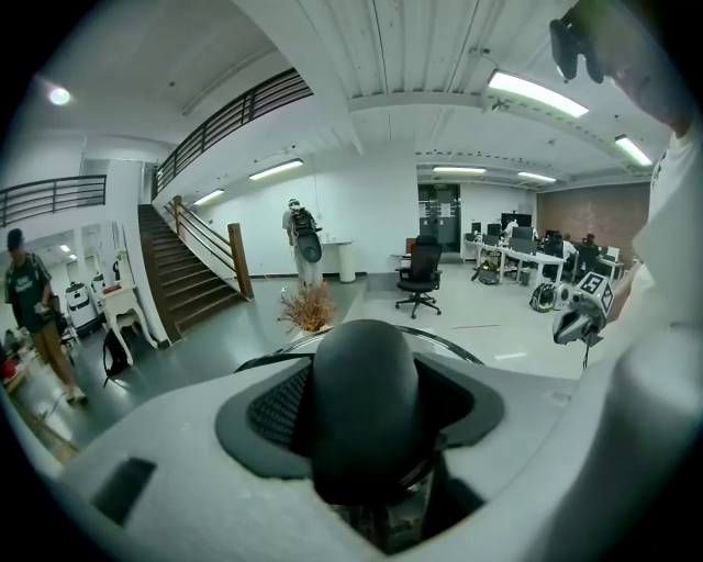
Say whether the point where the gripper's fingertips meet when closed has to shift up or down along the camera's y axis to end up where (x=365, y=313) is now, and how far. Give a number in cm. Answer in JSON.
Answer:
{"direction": "down", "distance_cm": 47.5}

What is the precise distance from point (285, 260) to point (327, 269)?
108.6cm

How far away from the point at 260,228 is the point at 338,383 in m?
4.280

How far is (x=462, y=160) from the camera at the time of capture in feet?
9.424

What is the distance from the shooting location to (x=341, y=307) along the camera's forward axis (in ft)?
6.745

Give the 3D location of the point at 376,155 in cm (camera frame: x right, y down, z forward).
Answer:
(36.2, -230.6, 267.6)

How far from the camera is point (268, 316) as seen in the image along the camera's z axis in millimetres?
1967

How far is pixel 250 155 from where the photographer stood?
2.326 meters

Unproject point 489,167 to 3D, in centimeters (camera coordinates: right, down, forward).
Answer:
(334.4, -280.9, 304.3)

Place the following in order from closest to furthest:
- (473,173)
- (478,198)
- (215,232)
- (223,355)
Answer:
(223,355) < (215,232) < (473,173) < (478,198)

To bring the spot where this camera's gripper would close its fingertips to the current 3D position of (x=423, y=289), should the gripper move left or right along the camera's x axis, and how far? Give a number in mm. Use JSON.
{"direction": "right", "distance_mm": 877}

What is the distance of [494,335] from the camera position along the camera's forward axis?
155.5 cm

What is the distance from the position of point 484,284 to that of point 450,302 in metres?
1.317

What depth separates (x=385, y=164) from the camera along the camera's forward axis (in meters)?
2.703

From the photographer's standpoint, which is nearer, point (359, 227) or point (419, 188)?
point (359, 227)

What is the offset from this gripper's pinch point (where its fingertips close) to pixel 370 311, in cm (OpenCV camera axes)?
(20.5, 45.1, 238.9)

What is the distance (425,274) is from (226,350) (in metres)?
2.710

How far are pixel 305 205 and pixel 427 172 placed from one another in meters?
3.097

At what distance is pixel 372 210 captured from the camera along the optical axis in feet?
9.816

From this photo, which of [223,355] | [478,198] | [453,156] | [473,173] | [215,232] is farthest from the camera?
[478,198]

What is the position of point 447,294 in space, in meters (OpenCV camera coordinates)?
(1.637, 0.297, 2.770)

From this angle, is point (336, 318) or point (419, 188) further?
point (419, 188)

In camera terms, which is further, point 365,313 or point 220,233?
point 220,233

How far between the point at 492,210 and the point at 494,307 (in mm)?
4014

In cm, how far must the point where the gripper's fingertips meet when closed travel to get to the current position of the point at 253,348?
172.8

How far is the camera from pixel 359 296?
2538mm

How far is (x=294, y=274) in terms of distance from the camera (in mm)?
3677
